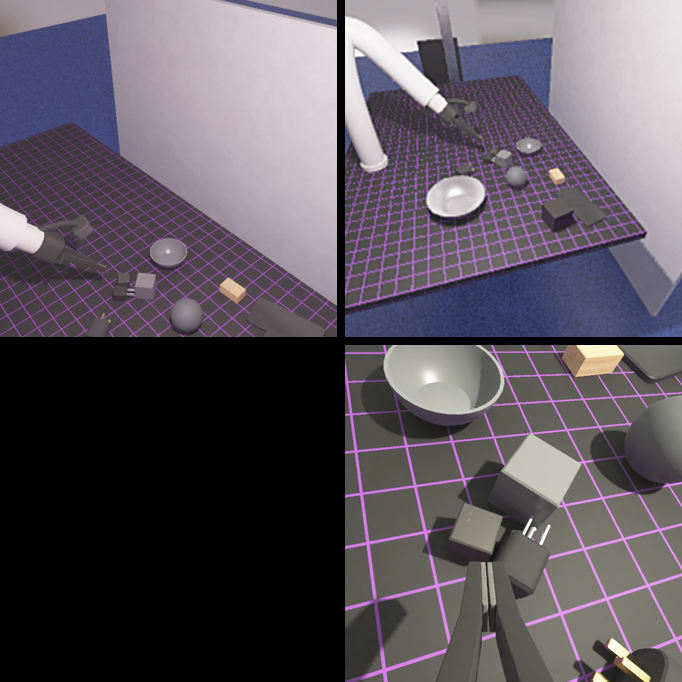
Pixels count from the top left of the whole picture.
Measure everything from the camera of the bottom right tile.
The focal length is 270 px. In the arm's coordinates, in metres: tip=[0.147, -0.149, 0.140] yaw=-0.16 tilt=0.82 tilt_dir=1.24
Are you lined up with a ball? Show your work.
Ball: at (666, 440)
Going straight down, the gripper lands at: (462, 599)
Error right in the picture ~ 0.141 m
Error up in the picture ~ 0.109 m
Picture right, in the arm's axes = (cos(yaw), sin(yaw)) = (cos(-0.16), sin(-0.16)) = (0.987, -0.159)
Picture up, in the arm's axes = (-sin(yaw), cos(yaw)) = (0.159, 0.987)
Move = error right * picture right + error up * picture up = 0.141 * (0.987, -0.159) + 0.109 * (0.159, 0.987) = (0.156, 0.085) m
Goal = tip + move = (0.147, -0.149) + (0.156, 0.085) = (0.303, -0.064) m
Length of the move = sqrt(0.156**2 + 0.085**2) = 0.178 m
Lined up (within 0.02 m)? 0.178 >= 0.02, so no
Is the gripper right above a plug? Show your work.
Plug: at (523, 559)
Going straight down, the gripper lands at: (462, 599)
Error right in the picture ~ 0.033 m
Error up in the picture ~ 0.021 m
Picture right, in the arm's axes = (cos(yaw), sin(yaw)) = (cos(-0.16), sin(-0.16)) = (0.987, -0.159)
Picture up, in the arm's axes = (-sin(yaw), cos(yaw)) = (0.159, 0.987)
Move = error right * picture right + error up * picture up = 0.033 * (0.987, -0.159) + 0.021 * (0.159, 0.987) = (0.036, 0.015) m
Goal = tip + move = (0.147, -0.149) + (0.036, 0.015) = (0.183, -0.134) m
Length of the move = sqrt(0.036**2 + 0.015**2) = 0.039 m
Lined up (within 0.02 m)? 0.039 >= 0.02, so no
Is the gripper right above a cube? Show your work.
Cube: at (474, 534)
Going straight down, the gripper lands at: (462, 599)
Error right in the picture ~ 0.003 m
Error up in the picture ~ 0.034 m
Picture right, in the arm's axes = (cos(yaw), sin(yaw)) = (cos(-0.16), sin(-0.16)) = (0.987, -0.159)
Picture up, in the arm's axes = (-sin(yaw), cos(yaw)) = (0.159, 0.987)
Move = error right * picture right + error up * picture up = 0.003 * (0.987, -0.159) + 0.034 * (0.159, 0.987) = (0.008, 0.033) m
Goal = tip + move = (0.147, -0.149) + (0.008, 0.033) = (0.155, -0.116) m
Length of the move = sqrt(0.008**2 + 0.033**2) = 0.034 m
Lined up (within 0.02 m)? 0.034 >= 0.02, so no
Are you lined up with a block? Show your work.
Block: at (533, 481)
Going straight down, the gripper lands at: (462, 599)
Error right in the picture ~ 0.038 m
Error up in the picture ~ 0.067 m
Picture right, in the arm's axes = (cos(yaw), sin(yaw)) = (cos(-0.16), sin(-0.16)) = (0.987, -0.159)
Picture up, in the arm's axes = (-sin(yaw), cos(yaw)) = (0.159, 0.987)
Move = error right * picture right + error up * picture up = 0.038 * (0.987, -0.159) + 0.067 * (0.159, 0.987) = (0.048, 0.060) m
Goal = tip + move = (0.147, -0.149) + (0.048, 0.060) = (0.195, -0.089) m
Length of the move = sqrt(0.048**2 + 0.060**2) = 0.077 m
Lined up (within 0.02 m)? 0.077 >= 0.02, so no
